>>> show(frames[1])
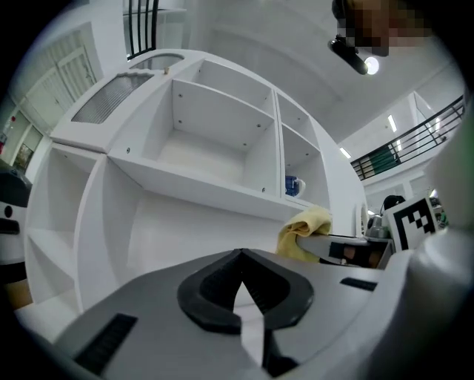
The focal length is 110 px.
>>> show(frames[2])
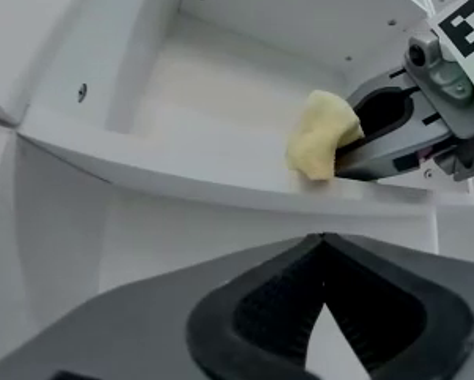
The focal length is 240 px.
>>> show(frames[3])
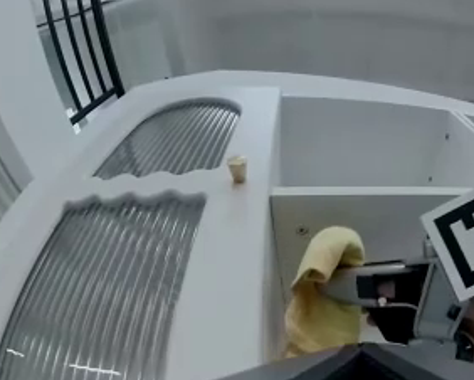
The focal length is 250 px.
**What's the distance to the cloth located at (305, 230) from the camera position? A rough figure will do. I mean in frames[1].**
139mm

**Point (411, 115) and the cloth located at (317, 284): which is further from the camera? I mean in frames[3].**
point (411, 115)

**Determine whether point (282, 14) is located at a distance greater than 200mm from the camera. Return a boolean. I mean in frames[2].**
true

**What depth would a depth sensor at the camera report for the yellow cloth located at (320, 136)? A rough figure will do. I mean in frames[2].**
144mm

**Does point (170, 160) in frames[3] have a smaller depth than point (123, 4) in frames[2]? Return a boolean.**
false

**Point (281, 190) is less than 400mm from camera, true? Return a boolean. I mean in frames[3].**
true

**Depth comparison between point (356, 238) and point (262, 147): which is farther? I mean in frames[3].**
point (262, 147)

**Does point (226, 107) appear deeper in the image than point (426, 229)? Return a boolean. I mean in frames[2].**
false

